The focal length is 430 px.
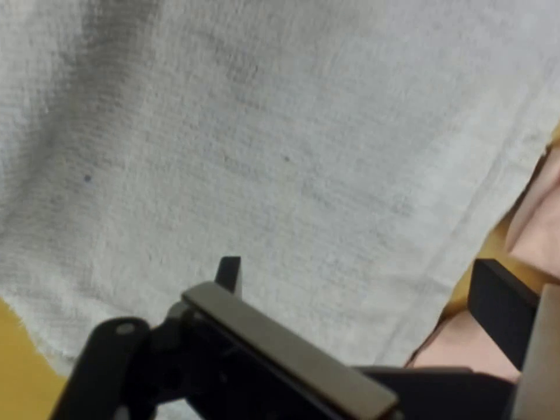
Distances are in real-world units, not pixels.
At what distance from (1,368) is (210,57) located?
309 millimetres

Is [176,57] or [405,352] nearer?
[176,57]

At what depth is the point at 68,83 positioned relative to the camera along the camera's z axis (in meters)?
0.24

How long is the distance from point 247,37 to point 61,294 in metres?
0.22

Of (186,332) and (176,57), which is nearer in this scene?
(186,332)

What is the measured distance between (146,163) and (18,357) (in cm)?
21.1

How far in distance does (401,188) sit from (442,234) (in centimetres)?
3.7

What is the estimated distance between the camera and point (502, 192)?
231 millimetres

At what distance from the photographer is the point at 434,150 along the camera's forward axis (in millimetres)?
227

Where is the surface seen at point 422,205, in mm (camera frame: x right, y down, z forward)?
(79, -3, 240)

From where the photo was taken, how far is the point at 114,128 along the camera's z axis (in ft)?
0.82

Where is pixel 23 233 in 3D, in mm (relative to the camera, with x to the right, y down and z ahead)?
(-173, 16, 288)

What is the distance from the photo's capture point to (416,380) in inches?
3.59

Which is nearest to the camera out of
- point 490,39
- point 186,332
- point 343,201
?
point 186,332

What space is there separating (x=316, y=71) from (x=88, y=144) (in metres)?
0.14

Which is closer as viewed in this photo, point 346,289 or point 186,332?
point 186,332

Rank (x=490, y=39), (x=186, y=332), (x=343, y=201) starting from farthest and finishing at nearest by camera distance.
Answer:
(x=343, y=201), (x=490, y=39), (x=186, y=332)

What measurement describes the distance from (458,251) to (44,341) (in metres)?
0.30

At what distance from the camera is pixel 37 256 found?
295 millimetres

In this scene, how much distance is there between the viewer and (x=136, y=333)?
10.0 centimetres

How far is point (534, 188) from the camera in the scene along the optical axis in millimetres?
226

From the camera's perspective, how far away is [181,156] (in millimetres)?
252

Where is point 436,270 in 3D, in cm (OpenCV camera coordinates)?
(9.3, 3.6, 25.5)
